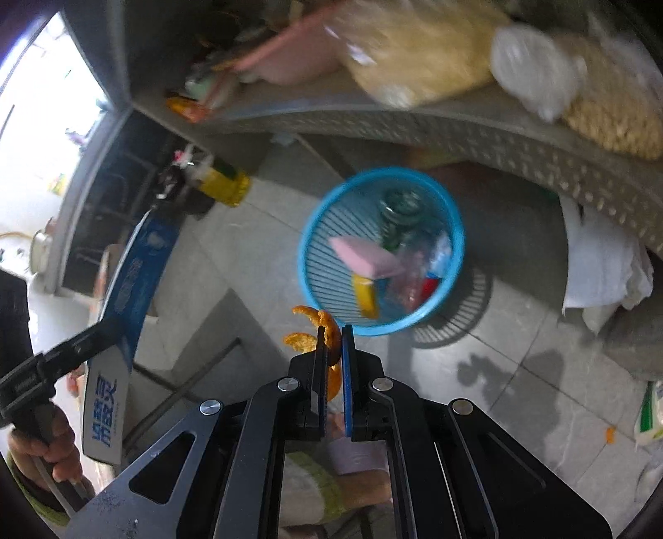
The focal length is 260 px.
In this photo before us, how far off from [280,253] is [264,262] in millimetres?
69

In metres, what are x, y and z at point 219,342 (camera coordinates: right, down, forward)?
(-0.418, 0.247, 0.814)

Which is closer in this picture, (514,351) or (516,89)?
(516,89)

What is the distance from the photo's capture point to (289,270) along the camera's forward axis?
0.729 m

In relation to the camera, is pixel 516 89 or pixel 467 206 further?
pixel 467 206

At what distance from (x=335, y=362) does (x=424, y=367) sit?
40.8 cm

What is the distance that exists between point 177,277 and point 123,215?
0.557 m

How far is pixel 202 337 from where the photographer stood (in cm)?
88.3

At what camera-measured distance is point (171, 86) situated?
1.947 ft

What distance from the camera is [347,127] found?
0.290m

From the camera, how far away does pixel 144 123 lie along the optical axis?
89.4cm

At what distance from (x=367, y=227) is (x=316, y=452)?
502 millimetres

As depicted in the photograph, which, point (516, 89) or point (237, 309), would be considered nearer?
point (516, 89)

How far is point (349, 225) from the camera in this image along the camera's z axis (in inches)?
17.82

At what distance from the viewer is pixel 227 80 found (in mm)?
482

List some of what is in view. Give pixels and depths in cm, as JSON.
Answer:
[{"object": "orange peel", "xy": [327, 328], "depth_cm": 11.6}]

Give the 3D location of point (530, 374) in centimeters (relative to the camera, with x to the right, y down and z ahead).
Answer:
(35.5, 18.6, 34.2)

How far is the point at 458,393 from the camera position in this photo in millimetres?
407
